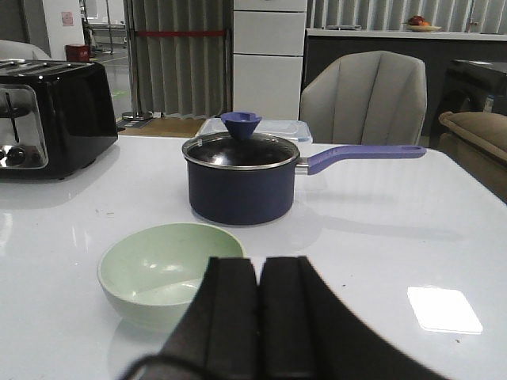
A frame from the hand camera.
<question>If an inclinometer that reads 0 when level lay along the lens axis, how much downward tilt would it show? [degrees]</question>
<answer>24</answer>
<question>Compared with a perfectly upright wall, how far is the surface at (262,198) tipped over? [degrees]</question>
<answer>1</answer>
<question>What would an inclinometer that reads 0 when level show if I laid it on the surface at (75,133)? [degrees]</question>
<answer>88</answer>
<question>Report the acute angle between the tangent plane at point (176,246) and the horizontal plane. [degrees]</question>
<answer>87</answer>
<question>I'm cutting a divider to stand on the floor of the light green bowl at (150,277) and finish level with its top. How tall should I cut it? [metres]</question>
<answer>0.056</answer>
